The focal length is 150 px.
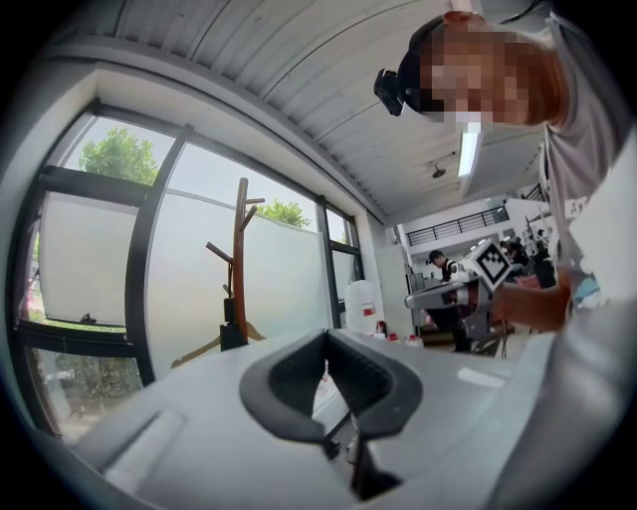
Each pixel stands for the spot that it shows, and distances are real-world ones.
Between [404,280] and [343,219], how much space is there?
143.9 centimetres

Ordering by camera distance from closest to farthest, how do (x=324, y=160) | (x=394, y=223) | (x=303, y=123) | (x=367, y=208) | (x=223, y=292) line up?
(x=223, y=292)
(x=303, y=123)
(x=324, y=160)
(x=367, y=208)
(x=394, y=223)

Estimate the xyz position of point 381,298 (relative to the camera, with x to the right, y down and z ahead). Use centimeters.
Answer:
(98.1, 70.8, 228.8)

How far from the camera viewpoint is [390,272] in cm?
223.4

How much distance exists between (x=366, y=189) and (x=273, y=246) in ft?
6.593

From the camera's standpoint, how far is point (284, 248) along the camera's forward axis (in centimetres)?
142.7

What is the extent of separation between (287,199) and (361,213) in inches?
60.81

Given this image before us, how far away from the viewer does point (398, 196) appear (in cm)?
273.8

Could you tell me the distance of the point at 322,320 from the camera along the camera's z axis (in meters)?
1.637

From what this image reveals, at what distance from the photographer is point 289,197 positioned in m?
1.656

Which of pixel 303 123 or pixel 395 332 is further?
pixel 395 332

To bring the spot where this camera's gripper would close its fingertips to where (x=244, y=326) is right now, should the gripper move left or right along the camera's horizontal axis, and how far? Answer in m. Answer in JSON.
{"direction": "left", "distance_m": 0.230}

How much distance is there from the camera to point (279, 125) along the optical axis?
1050mm

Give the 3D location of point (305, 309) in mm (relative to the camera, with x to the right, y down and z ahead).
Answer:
(-163, 553, 1463)

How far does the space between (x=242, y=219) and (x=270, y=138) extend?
1.115 m

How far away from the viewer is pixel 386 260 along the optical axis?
7.545 feet

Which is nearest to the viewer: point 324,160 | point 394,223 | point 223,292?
point 223,292

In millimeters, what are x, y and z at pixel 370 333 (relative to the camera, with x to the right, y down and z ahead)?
(408, 647, 1122)

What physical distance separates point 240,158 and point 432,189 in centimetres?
331.4

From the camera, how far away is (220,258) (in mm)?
945

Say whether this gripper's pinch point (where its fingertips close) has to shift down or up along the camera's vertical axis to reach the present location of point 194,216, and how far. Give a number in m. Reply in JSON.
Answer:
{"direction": "up", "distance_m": 0.316}

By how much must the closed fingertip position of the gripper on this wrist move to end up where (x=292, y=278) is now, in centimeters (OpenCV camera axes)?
(-28.8, 17.6, 131.4)

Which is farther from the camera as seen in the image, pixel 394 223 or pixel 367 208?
pixel 394 223

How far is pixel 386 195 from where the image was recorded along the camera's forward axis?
270.8 centimetres

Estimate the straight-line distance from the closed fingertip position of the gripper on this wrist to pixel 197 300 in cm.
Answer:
105.4

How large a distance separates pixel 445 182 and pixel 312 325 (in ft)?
11.115

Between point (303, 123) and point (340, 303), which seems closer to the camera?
point (303, 123)
